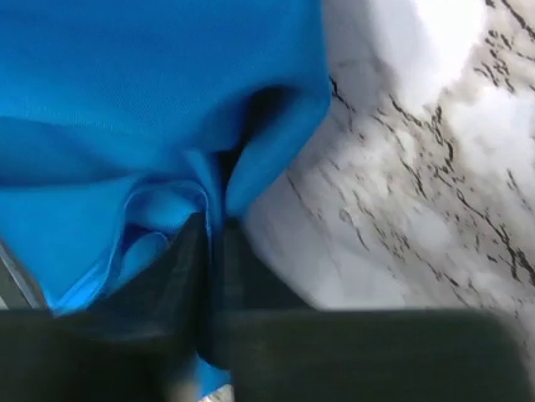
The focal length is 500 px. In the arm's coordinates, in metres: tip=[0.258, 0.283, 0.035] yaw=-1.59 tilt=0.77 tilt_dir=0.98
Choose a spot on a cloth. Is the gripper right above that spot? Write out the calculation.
Cloth: at (92, 27)
Going straight down, the gripper lands at: (253, 197)
Gap right in the picture ≈ -0.036 m
Gap up in the picture ≈ 0.055 m
Picture right, in the arm's axes = (cos(yaw), sin(yaw)) = (cos(-1.59), sin(-1.59)) = (-0.019, -1.000)
Picture up, in the arm's axes = (-sin(yaw), cos(yaw)) = (1.000, -0.019)
Move = gap right × picture right + gap up × picture up = -0.036 × (-0.019, -1.000) + 0.055 × (1.000, -0.019) = (0.056, 0.035) m
Goal = tip + move = (0.258, 0.283) + (0.056, 0.035) = (0.314, 0.318) m
Length of the move = √(0.056² + 0.035²) = 0.066 m
Lined up (within 0.02 m)? 0.066 ≥ 0.02, so no
